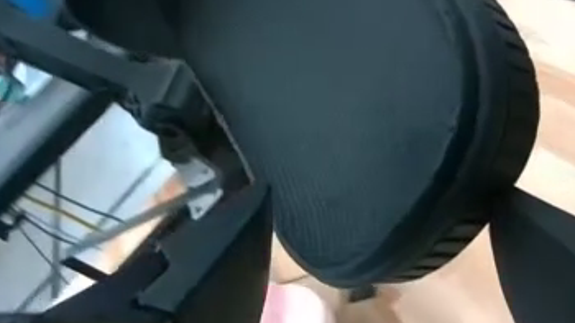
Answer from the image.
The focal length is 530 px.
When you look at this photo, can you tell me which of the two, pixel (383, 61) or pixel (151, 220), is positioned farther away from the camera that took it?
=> pixel (151, 220)
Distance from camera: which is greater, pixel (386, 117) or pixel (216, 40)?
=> Pixel (216, 40) is more distant.
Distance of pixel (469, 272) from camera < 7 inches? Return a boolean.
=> false
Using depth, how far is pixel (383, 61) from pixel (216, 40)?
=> Around 3.4 inches.
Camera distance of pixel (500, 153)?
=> Looks like 3.9 inches.
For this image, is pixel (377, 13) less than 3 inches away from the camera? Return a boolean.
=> false
